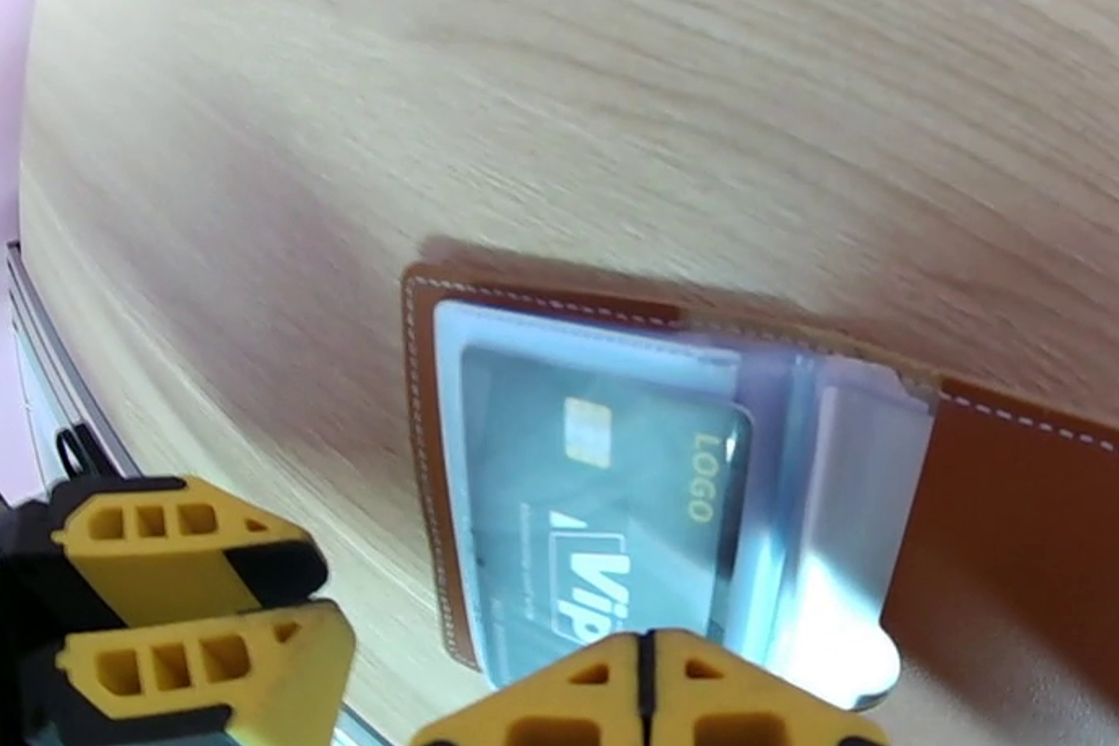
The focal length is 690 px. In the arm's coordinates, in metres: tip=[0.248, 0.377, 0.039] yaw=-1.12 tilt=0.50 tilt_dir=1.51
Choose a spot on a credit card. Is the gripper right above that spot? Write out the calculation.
Credit card: pixel (605, 480)
Where the gripper would land: (709, 584)
Offset right in the picture ≈ -0.019 m
Offset up in the picture ≈ 0.017 m
Picture right, in the arm's axes = (cos(yaw), sin(yaw)) = (cos(-1.12), sin(-1.12)) = (0.436, -0.900)
Picture up, in the arm's axes = (-sin(yaw), cos(yaw)) = (0.900, 0.436)
Move = offset right × picture right + offset up × picture up = -0.019 × (0.436, -0.900) + 0.017 × (0.900, 0.436) = (0.007, 0.025) m
Goal = tip + move = (0.248, 0.377) + (0.007, 0.025) = (0.255, 0.402) m
Distance to move = √(0.007² + 0.025²) = 0.026 m
Lined up (within 0.02 m)? 0.026 ≥ 0.02, so no
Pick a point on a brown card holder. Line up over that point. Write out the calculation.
Brown card holder: pixel (1079, 587)
Where the gripper would land: (709, 584)
Offset right in the picture ≈ 0.063 m
Offset up in the picture ≈ 0.006 m
Picture right, in the arm's axes = (cos(yaw), sin(yaw)) = (cos(-1.12), sin(-1.12)) = (0.436, -0.900)
Picture up, in the arm's axes = (-sin(yaw), cos(yaw)) = (0.900, 0.436)
Move = offset right × picture right + offset up × picture up = 0.063 × (0.436, -0.900) + 0.006 × (0.900, 0.436) = (0.033, -0.054) m
Goal = tip + move = (0.248, 0.377) + (0.033, -0.054) = (0.281, 0.323) m
Distance to move = √(0.033² + (-0.054)²) = 0.063 m
Lined up to begin with (within 0.02 m)? 0.063 ≥ 0.02, so no
